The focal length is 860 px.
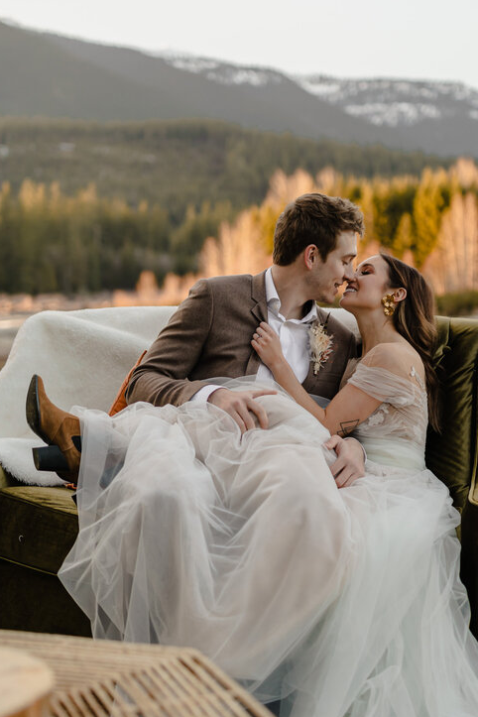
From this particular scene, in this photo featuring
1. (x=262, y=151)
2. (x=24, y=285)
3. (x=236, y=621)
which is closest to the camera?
(x=236, y=621)

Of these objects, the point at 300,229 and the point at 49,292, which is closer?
the point at 300,229

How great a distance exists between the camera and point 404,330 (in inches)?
124

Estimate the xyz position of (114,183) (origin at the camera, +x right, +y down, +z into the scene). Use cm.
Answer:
(-419, -590, 2887)

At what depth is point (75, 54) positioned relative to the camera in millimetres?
40951

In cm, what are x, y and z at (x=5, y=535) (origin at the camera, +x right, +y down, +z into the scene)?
(-79, 59, 294)

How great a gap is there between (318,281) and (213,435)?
84cm

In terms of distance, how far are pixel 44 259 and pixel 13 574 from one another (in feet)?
70.9

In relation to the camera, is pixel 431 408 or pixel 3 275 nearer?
pixel 431 408

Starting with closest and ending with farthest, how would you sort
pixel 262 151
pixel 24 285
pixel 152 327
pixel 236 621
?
pixel 236 621 < pixel 152 327 < pixel 24 285 < pixel 262 151

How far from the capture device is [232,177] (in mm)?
28322

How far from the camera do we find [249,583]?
2296 mm

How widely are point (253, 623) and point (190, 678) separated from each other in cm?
75

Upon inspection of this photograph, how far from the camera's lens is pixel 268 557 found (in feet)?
7.59

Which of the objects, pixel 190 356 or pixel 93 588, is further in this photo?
pixel 190 356

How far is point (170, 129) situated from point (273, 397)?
3072 cm

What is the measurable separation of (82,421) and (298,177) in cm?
2473

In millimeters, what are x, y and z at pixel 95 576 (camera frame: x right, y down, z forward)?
(-410, 624, 2491)

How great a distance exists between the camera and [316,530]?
2.32 metres

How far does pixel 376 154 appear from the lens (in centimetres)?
2929

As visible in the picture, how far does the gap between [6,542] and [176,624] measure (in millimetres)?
852

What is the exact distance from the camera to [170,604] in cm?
238

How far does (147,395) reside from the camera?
123 inches
